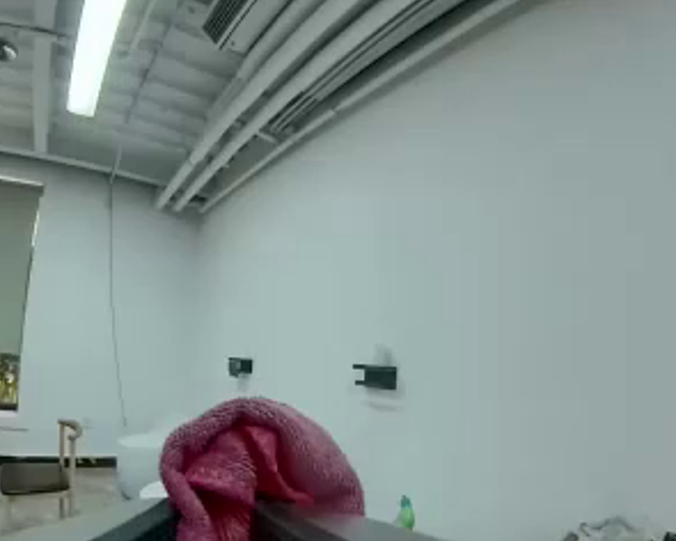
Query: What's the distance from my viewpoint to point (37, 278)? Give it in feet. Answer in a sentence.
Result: The distance from the camera to point (37, 278) comes out to 7.1 feet.
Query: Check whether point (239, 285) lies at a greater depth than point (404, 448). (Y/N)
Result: Y
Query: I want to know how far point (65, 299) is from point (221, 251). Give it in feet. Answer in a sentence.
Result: Point (65, 299) and point (221, 251) are 4.7 feet apart.
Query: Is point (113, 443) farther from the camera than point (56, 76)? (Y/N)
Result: Y
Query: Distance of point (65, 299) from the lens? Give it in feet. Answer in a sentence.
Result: The distance from the camera to point (65, 299) comes out to 7.5 feet.
